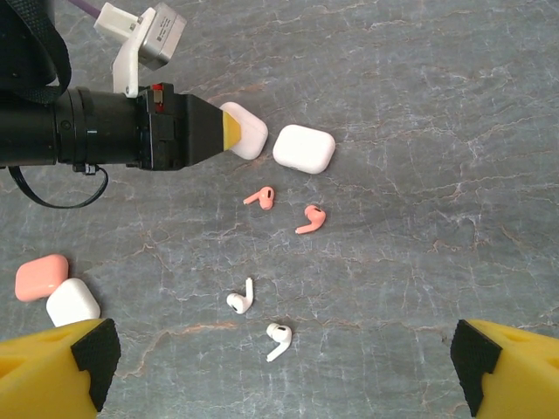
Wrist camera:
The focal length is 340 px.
Q: Trimming the image from the top edge downward, which of the white earbud at <240, 300> or the pink earbud at <260, 196> stays visible longer?
A: the white earbud
Q: For the pink case at <42, 276> to come late in a sideways sweep across the picture, which side should the sweep start on, left or right?
A: right
Q: Is the pink case at <42, 276> less or more of a hazard to an arm working on the right side of the view than to one on the left?
A: less
